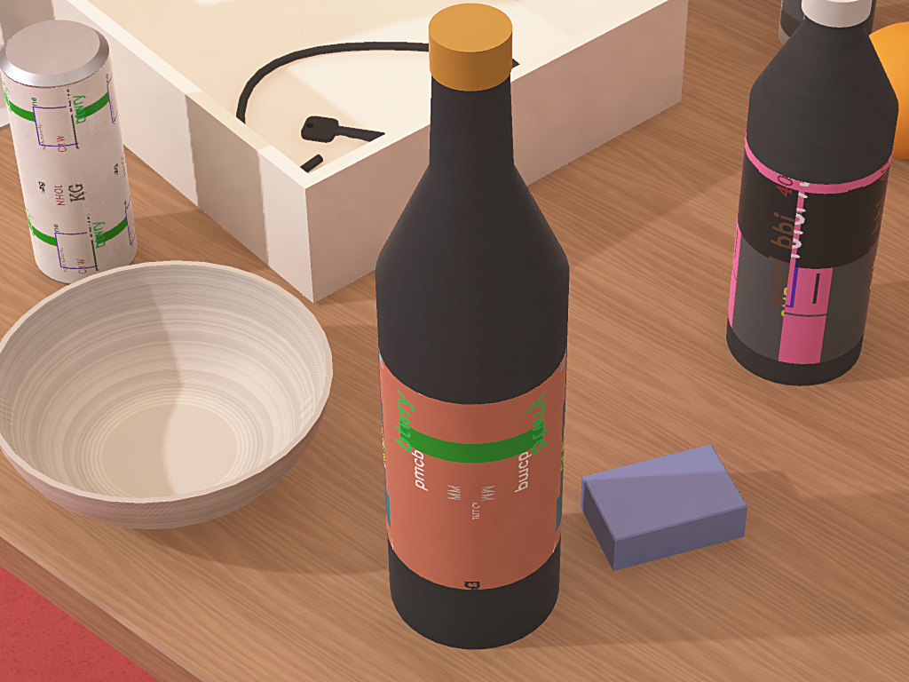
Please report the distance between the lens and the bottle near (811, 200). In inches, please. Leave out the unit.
39.6

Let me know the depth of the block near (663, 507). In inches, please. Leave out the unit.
39.3

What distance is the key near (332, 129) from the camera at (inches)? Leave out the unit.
48.3

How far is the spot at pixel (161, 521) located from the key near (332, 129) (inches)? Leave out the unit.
12.7

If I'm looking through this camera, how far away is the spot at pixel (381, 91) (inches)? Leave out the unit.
49.4

